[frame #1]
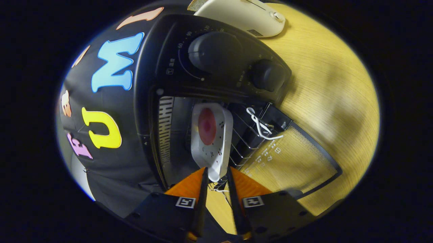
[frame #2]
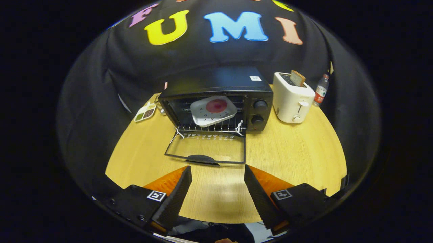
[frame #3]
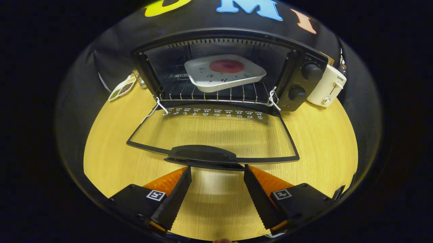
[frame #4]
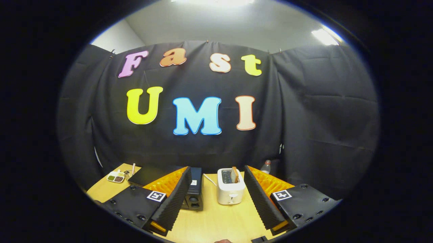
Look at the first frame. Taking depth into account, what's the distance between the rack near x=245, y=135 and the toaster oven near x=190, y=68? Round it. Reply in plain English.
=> Approximately 5 inches.
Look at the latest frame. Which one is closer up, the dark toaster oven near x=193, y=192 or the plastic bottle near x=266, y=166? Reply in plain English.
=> Closer: the dark toaster oven
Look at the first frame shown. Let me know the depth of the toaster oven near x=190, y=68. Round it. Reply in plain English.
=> Roughly 3 inches.
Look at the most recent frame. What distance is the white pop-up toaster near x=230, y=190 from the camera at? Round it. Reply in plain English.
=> 15 inches from the camera.
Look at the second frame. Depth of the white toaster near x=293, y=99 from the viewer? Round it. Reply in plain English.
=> Around 12 inches.
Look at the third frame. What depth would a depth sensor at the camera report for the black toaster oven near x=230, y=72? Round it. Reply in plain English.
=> About 8 inches.
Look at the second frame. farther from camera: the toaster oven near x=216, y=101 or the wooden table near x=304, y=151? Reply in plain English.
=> The toaster oven is farther.
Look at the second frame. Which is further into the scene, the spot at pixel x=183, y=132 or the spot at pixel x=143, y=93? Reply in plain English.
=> The spot at pixel x=143, y=93, by depth.
